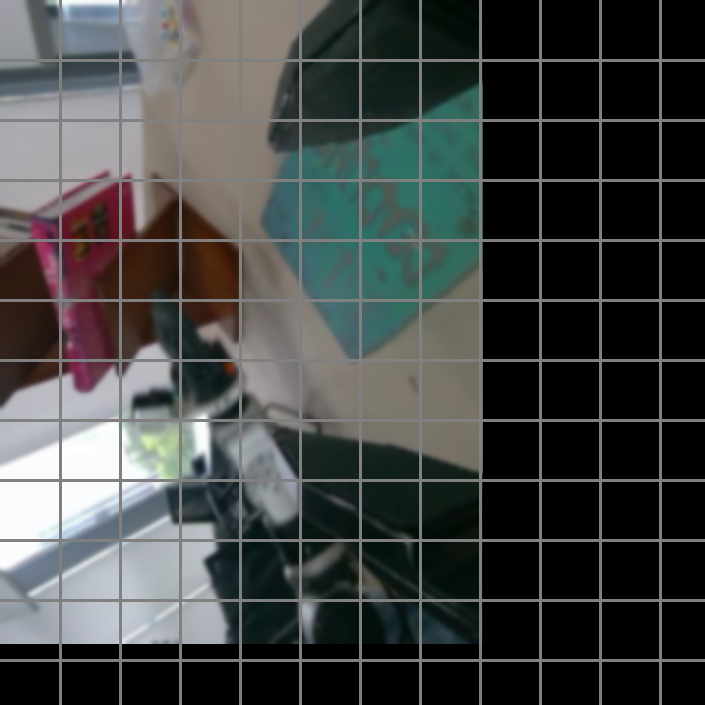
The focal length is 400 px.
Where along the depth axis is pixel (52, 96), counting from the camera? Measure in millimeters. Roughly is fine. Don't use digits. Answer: seven hundred thirty-nine millimetres
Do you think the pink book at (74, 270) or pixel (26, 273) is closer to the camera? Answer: the pink book at (74, 270)
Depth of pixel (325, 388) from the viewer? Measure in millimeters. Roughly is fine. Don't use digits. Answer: four hundred fifty-five millimetres
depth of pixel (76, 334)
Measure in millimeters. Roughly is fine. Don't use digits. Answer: four hundred fifty-three millimetres
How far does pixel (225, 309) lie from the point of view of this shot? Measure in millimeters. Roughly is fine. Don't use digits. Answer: six hundred millimetres
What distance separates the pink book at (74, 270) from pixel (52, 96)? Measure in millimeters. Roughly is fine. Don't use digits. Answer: five hundred twenty-nine millimetres
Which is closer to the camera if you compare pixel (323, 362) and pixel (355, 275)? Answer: pixel (355, 275)
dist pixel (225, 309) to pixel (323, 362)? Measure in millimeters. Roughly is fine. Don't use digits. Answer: two hundred eight millimetres
